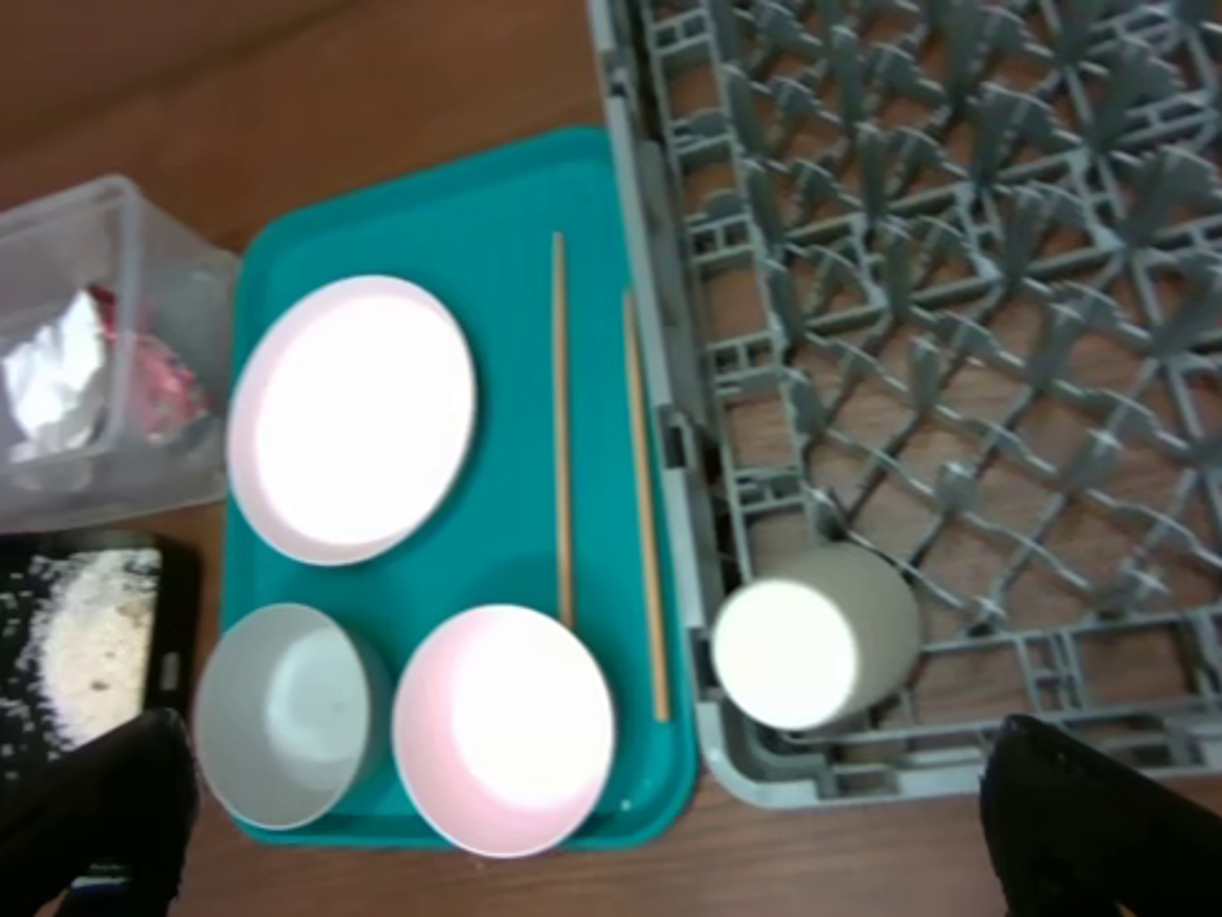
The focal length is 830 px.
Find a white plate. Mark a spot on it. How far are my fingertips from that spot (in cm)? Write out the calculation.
Where the fingertips would meet: at (584, 758), depth ≈ 9.5 cm
White plate: at (352, 406), depth ≈ 53.8 cm
Forward = object depth − fingertip depth = 53.8 − 9.5 = 44.3 cm
Right of the fingertips ≈ -15.2 cm
Down from the fingertips ≈ -6.6 cm
Total distance = √(forward² + right² + down²) = √(44.3² + (-15.2)² + (-6.6)²) = 47.3 cm
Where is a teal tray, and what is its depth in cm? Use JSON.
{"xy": [449, 227], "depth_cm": 54.5}
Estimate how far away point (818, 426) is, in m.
0.409
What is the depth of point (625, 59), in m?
0.419
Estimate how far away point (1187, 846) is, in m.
0.064
